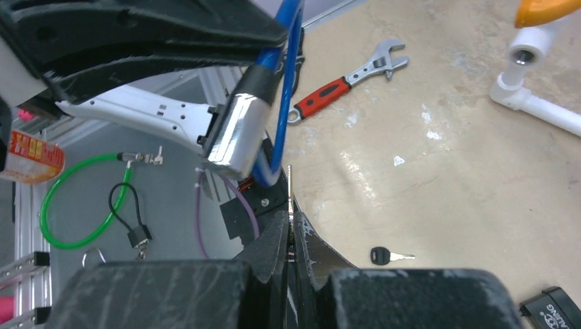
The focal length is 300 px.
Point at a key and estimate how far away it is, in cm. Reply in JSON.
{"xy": [381, 256], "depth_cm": 43.7}
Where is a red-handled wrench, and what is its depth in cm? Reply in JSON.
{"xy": [380, 64], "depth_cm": 53.5}
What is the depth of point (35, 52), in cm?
12.8
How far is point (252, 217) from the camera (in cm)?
50.3
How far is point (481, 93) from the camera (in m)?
0.483
